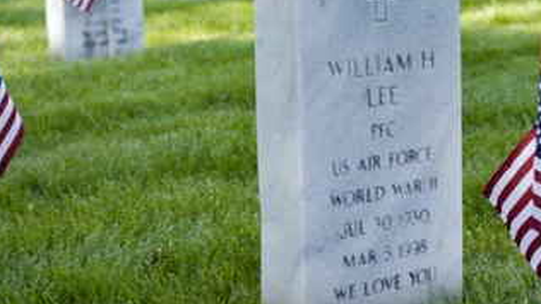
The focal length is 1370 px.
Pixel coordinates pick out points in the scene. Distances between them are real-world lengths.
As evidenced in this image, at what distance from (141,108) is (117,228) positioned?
3204mm

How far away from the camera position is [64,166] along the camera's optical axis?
7.22 m

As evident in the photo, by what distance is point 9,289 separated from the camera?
16.4ft

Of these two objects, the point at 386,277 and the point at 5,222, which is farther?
the point at 5,222

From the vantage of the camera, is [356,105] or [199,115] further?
[199,115]

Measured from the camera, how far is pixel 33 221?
6069 millimetres

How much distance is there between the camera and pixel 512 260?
555cm

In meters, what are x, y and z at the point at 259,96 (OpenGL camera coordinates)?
(-0.04, 0.19, -4.66)

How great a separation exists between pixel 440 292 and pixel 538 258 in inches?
27.8

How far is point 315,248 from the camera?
15.3 ft

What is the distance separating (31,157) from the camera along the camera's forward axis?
7.76 m

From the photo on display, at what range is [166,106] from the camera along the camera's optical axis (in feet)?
29.7

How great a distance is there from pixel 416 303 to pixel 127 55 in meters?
6.77

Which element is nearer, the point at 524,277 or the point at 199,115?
the point at 524,277

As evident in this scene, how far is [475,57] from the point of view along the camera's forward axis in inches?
418

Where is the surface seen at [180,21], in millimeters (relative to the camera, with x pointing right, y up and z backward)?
(-880, 1282, -13427)

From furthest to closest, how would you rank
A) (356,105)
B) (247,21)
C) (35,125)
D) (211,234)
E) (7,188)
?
(247,21)
(35,125)
(7,188)
(211,234)
(356,105)

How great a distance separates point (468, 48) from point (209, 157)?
13.5 feet

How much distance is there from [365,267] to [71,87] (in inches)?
213

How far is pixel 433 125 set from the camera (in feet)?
16.2

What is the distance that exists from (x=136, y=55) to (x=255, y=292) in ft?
21.1

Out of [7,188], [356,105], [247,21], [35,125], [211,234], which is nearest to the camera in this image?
[356,105]

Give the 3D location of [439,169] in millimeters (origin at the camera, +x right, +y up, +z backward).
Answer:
(611, -65, -4991)
